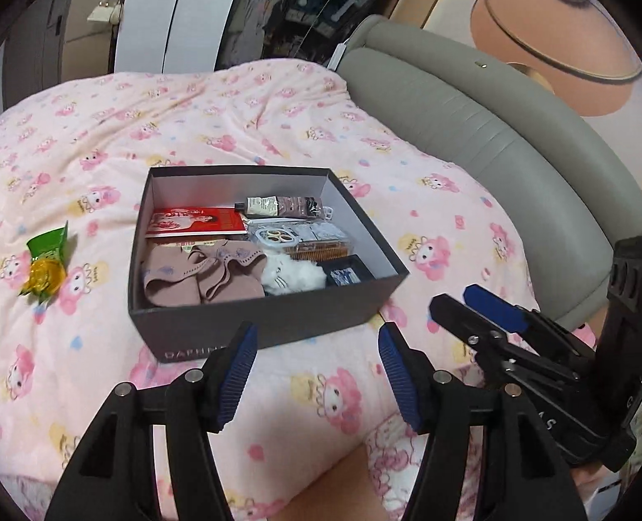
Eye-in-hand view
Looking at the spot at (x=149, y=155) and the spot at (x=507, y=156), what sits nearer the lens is the spot at (x=149, y=155).
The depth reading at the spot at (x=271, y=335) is 266 mm.
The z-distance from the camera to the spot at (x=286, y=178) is 398 mm.
